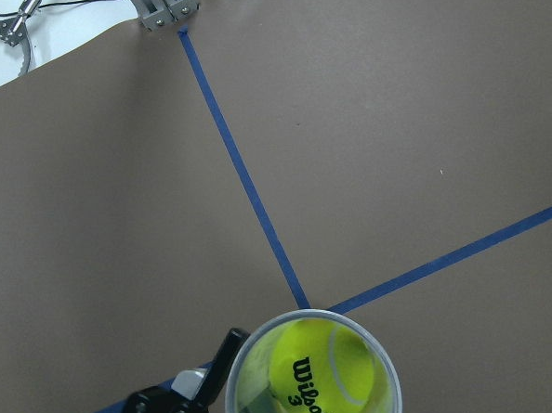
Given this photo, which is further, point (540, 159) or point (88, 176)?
point (88, 176)

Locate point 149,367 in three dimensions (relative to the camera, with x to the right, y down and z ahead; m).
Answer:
(-0.121, 0.154, 0.410)

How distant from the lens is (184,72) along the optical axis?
48.2 cm

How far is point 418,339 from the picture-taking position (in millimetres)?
379

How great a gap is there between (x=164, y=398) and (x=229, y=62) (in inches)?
14.28

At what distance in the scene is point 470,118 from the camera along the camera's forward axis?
0.418 meters

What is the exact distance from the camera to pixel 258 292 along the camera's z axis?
411mm

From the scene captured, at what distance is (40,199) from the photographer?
0.473 m

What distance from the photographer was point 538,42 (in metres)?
0.425

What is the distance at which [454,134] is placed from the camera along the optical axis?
0.417 m

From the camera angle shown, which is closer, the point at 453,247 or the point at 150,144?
the point at 453,247

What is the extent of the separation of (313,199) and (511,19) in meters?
0.276

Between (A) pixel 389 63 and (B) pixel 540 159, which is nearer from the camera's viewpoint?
(B) pixel 540 159

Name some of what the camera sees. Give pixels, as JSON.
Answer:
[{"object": "holder", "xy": [379, 346]}, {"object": "yellow tennis ball", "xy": [322, 375]}]

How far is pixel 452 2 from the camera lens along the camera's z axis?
0.450 metres

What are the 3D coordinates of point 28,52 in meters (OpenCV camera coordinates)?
(-0.377, -0.235, 0.649)

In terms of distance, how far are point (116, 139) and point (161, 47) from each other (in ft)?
0.392

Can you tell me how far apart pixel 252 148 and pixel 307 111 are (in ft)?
0.227
